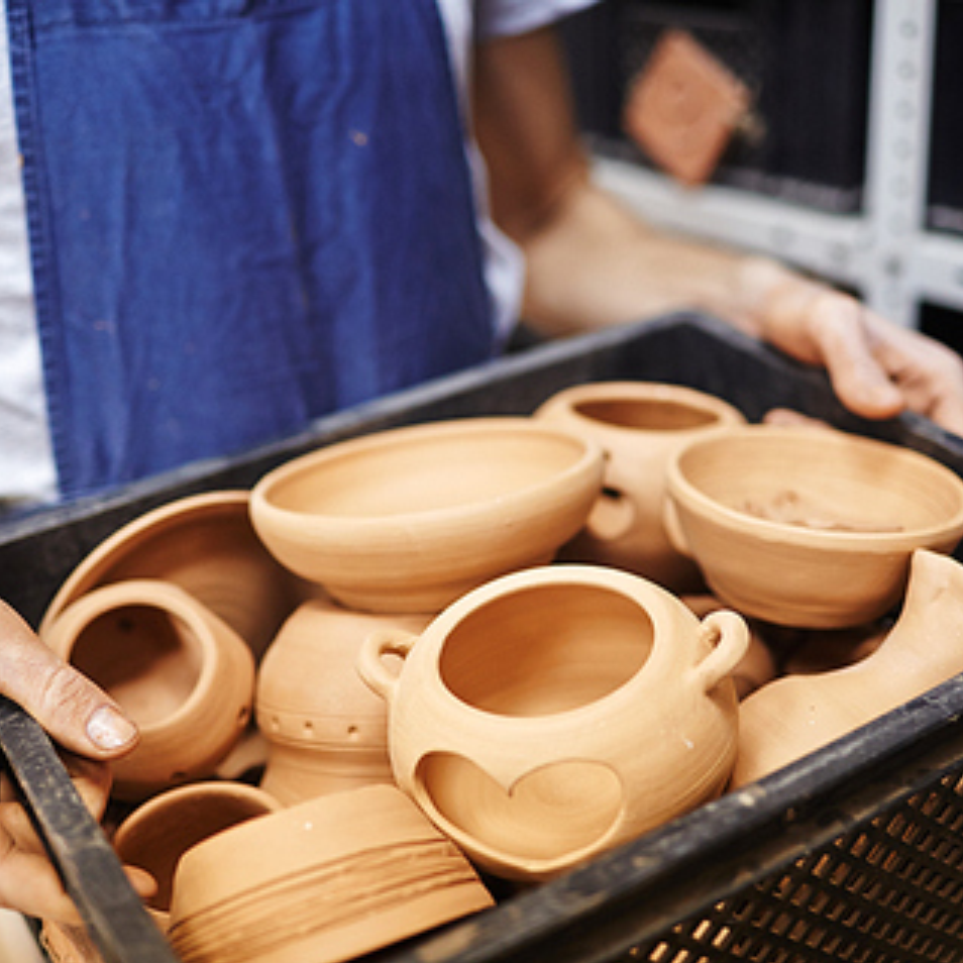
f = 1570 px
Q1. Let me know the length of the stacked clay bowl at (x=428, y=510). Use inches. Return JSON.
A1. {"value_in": 6.6}

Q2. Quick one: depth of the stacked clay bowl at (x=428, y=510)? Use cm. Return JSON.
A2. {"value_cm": 79.0}

